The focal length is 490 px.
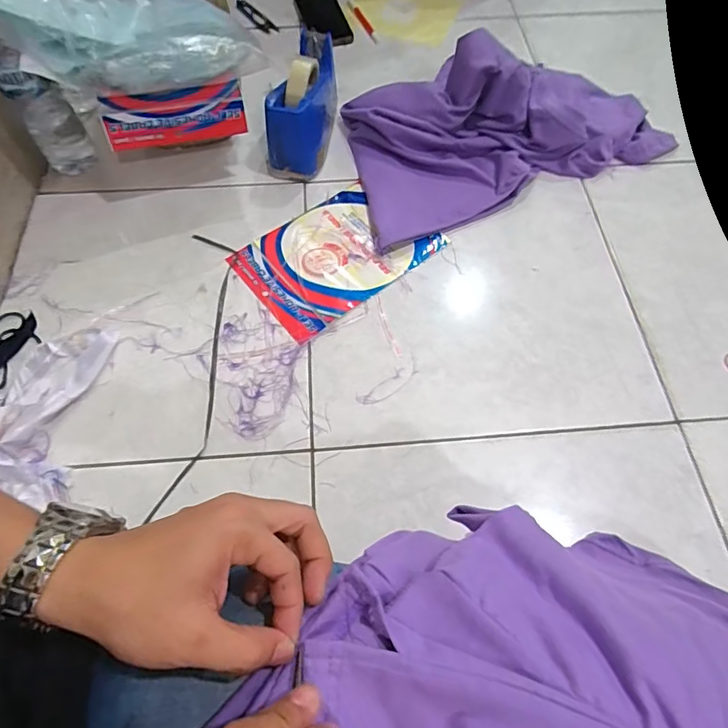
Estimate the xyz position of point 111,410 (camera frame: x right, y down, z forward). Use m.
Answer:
(-0.278, 0.051, 0.534)

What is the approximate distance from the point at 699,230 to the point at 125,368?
73.0 centimetres

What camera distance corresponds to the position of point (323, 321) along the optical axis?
58.5cm

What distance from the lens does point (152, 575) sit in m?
0.229

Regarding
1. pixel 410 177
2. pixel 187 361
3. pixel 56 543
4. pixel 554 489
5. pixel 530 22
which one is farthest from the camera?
pixel 530 22

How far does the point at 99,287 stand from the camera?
605 mm

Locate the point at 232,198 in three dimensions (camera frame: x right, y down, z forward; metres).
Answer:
(-0.184, -0.232, 0.682)

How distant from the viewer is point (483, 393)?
54.1cm

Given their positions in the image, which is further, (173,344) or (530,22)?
(530,22)

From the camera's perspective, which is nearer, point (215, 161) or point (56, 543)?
point (56, 543)

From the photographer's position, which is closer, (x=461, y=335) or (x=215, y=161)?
(x=461, y=335)

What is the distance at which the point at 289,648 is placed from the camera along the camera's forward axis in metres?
0.254

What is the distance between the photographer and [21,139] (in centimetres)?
64.8

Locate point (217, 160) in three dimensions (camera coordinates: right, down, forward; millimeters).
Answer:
(-213, -296, 707)

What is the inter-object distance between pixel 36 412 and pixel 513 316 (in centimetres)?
54.0

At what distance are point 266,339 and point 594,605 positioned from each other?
0.420m

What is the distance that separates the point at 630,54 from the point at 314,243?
0.639 m

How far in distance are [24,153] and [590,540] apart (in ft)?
2.729

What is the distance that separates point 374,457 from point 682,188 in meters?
0.562

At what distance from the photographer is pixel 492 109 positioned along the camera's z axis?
65.9 cm

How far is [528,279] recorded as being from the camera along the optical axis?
61.0cm

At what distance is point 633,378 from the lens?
0.545 meters

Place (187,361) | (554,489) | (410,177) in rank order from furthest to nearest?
(410,177) → (187,361) → (554,489)
